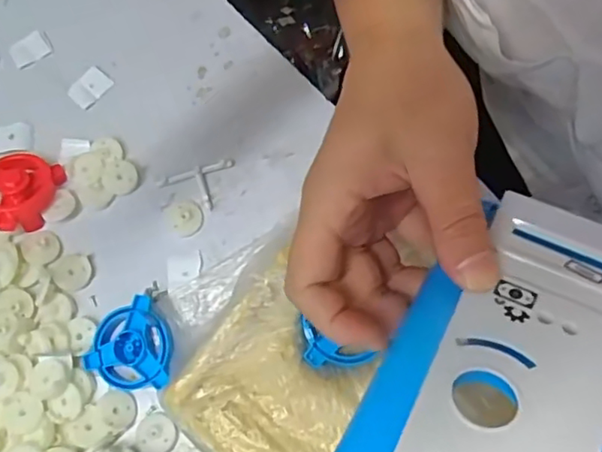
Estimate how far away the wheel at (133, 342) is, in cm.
34.6
